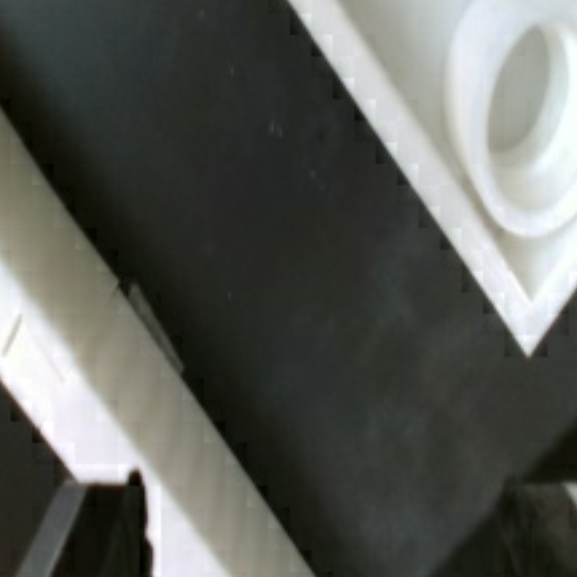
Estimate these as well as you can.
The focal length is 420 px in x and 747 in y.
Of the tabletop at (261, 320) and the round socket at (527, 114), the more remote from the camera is the tabletop.
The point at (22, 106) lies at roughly 136 mm from the camera.
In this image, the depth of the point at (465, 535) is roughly 160 mm.
